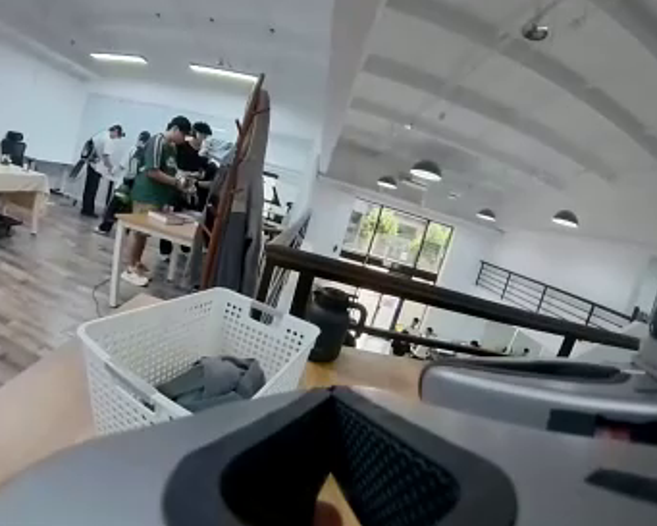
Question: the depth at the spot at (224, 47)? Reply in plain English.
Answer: The scene depth at the spot at (224, 47) is 4.2 m.

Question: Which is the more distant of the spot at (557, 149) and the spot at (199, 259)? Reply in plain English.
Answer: Measured from the camera, the farther of the spot at (557, 149) and the spot at (199, 259) is the spot at (557, 149).

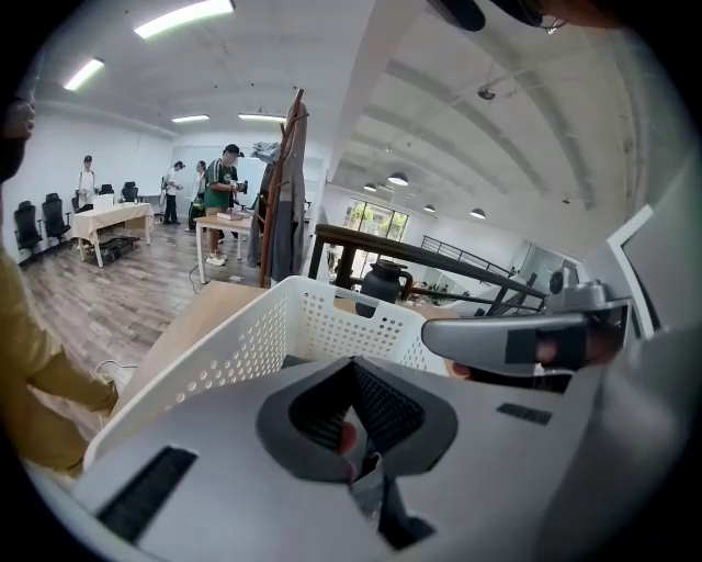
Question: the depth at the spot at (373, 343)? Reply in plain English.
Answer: The scene depth at the spot at (373, 343) is 0.3 m.

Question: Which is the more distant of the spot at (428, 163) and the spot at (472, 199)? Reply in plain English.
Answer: Measured from the camera, the farther of the spot at (428, 163) and the spot at (472, 199) is the spot at (472, 199).

